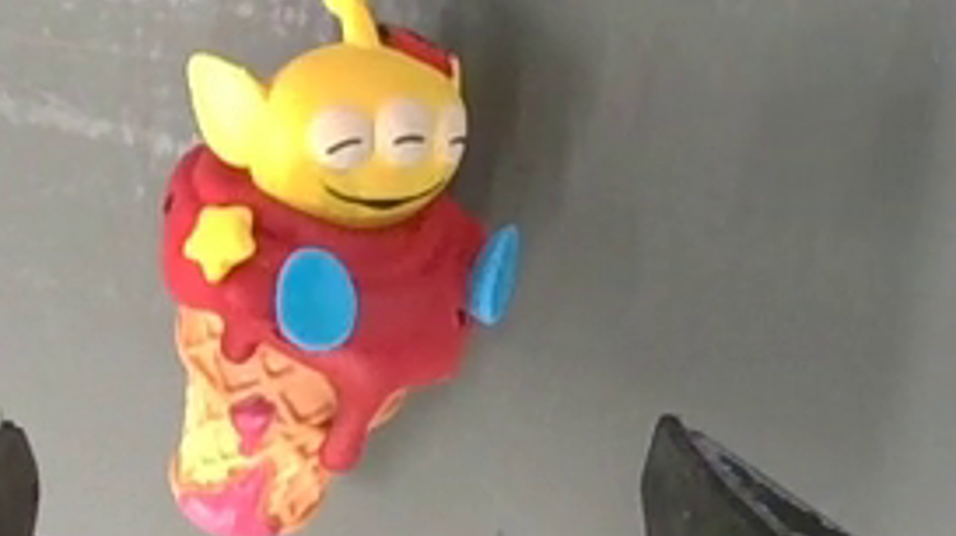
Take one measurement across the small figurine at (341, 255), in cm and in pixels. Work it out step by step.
Physical size ≈ 4.1 cm
Edge pixels: (165, 262), (515, 250)
Size in the image = √((515 − 165)² + (262 − 250)²) = 350 px
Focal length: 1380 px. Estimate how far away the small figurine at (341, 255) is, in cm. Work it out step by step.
Depth = focal length × physical size / size in the image = 1380 × 4.1 / 350 = 16.2 cm
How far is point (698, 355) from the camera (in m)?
0.178
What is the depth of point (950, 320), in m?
0.165
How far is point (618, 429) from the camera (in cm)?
18.5
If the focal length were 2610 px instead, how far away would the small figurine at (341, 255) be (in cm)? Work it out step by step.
Depth = focal length × physical size / size in the image = 2610 × 4.1 / 350 = 30.6 cm
